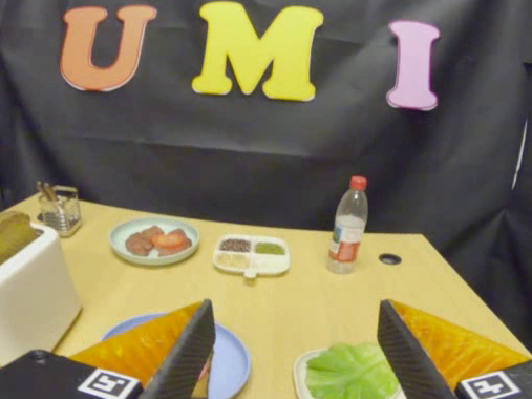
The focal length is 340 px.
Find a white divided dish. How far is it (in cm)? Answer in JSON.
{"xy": [242, 261], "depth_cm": 63.4}
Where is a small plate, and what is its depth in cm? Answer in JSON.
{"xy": [130, 228], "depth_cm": 69.2}
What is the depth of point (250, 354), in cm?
39.1
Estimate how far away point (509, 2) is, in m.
0.876
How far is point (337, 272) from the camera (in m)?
0.661
